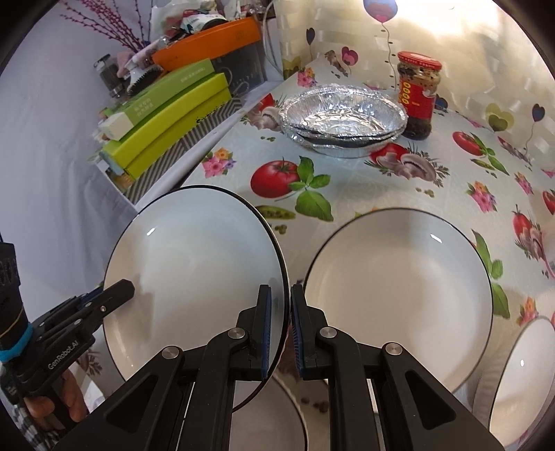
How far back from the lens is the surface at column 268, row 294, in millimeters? 109 mm
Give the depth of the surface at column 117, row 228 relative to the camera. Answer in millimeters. 898 mm
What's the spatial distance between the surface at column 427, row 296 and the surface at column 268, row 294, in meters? 0.154 m
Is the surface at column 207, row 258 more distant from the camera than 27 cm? no
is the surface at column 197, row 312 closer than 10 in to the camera yes
